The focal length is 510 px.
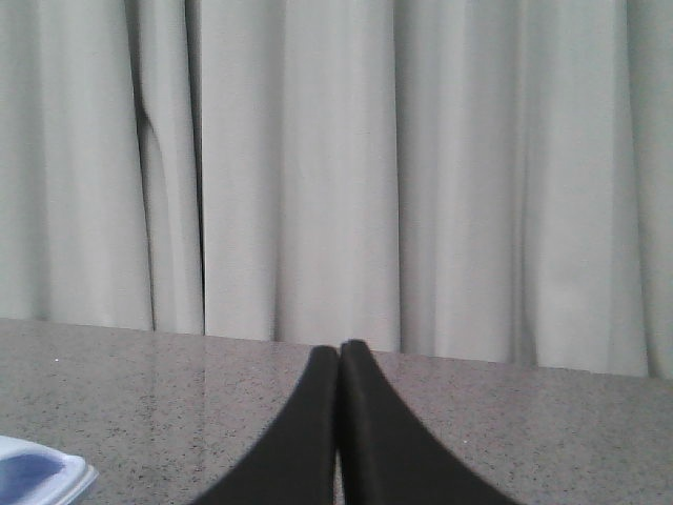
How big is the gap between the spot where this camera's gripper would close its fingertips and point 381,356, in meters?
0.54

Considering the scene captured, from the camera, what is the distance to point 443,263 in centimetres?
63.9

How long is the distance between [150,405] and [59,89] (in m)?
0.46

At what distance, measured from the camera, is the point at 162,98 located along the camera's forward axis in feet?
2.17

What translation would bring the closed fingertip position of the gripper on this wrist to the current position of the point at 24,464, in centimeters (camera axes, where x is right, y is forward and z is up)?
(-16.6, 15.4, -8.5)

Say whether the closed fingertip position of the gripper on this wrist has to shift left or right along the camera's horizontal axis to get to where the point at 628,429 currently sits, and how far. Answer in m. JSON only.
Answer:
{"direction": "right", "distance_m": 0.267}

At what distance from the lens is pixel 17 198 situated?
28.43 inches

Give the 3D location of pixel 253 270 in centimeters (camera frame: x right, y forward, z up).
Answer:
(-11.3, 67.2, -3.8)

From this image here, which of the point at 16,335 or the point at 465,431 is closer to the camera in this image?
the point at 465,431

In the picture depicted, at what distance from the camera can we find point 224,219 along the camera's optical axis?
0.66 m

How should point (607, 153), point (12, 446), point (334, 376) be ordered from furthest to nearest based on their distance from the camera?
point (607, 153) > point (12, 446) > point (334, 376)

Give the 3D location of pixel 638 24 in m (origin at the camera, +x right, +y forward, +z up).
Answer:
(0.327, 0.568, 0.237)

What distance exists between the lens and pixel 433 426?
0.48 metres

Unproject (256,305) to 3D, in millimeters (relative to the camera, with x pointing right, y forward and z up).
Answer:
(-112, 680, -85)

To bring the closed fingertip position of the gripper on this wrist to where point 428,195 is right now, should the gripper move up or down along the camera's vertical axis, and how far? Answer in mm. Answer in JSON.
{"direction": "up", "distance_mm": 90}

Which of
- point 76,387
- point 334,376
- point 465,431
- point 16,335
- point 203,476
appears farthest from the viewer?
point 16,335

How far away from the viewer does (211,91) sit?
0.64 m

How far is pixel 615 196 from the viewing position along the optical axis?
0.59 metres

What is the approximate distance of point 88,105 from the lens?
2.227 feet

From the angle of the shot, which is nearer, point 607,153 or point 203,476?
point 203,476

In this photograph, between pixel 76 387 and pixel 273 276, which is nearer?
pixel 76 387

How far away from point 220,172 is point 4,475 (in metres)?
0.44

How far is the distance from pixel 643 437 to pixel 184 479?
398mm

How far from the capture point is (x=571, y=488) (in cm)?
39.2

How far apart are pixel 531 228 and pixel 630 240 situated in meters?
0.11

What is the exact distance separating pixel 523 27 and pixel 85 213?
609mm

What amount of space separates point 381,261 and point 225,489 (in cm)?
58.2
